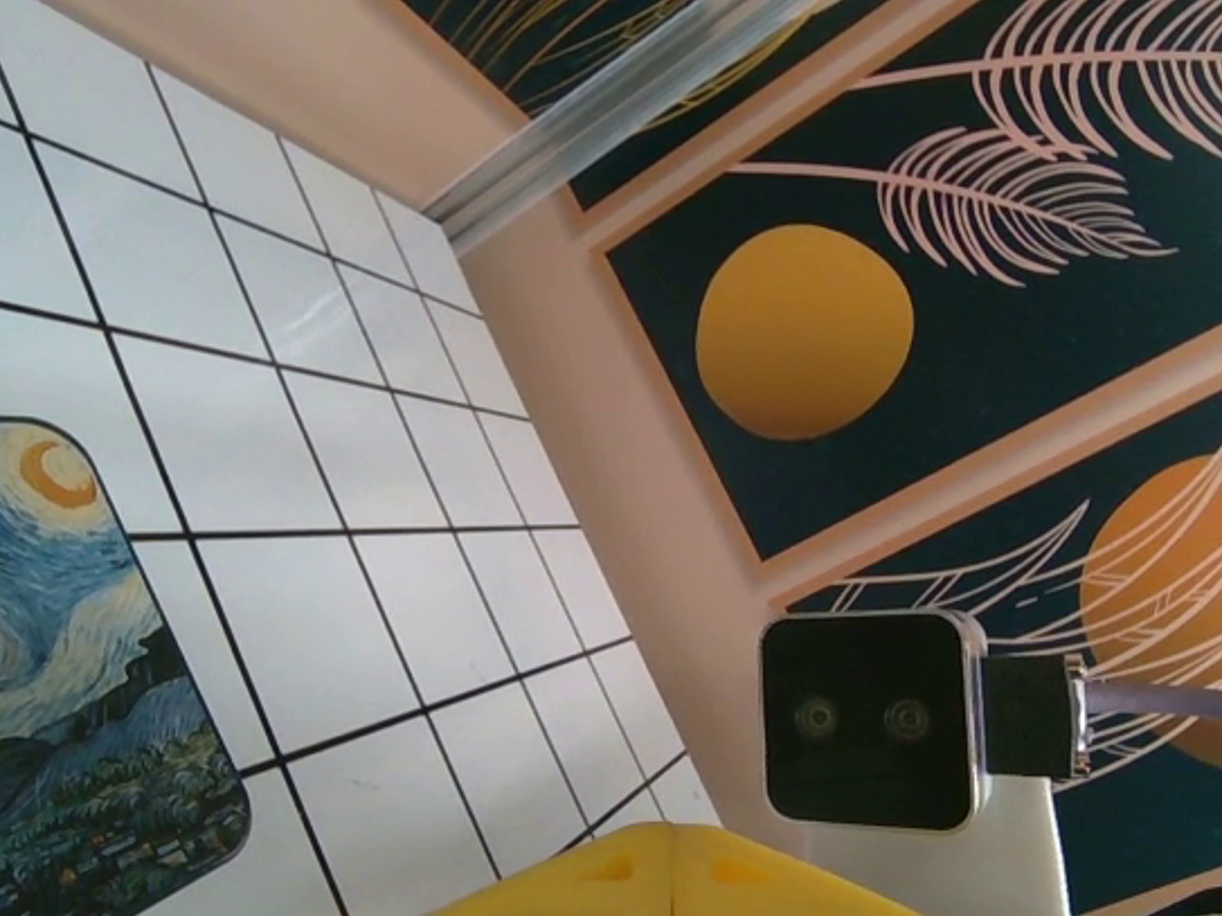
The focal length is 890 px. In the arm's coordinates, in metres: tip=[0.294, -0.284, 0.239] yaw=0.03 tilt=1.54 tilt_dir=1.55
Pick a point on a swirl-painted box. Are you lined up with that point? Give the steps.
Swirl-painted box: pixel (57, 719)
Going straight down, the gripper lands: below the picture
Offset right in the picture ~ -0.027 m
Offset up in the picture ~ 0.092 m
Picture right, in the arm's axes = (cos(yaw), sin(yaw)) = (cos(0.03), sin(0.03)) = (1.000, 0.030)
Picture up, in the arm's axes = (-sin(yaw), cos(yaw)) = (-0.030, 1.000)
Move = offset right * picture right + offset up * picture up = -0.027 * (1.000, 0.030) + 0.092 * (-0.030, 1.000) = (-0.030, 0.091) m
New position = tip + move = (0.294, -0.284) + (-0.030, 0.091) = (0.264, -0.193) m
Length of the move = sqrt((-0.030)**2 + 0.091**2) = 0.096 m
Lined up (within 0.02 m)? 0.096 >= 0.02, so no
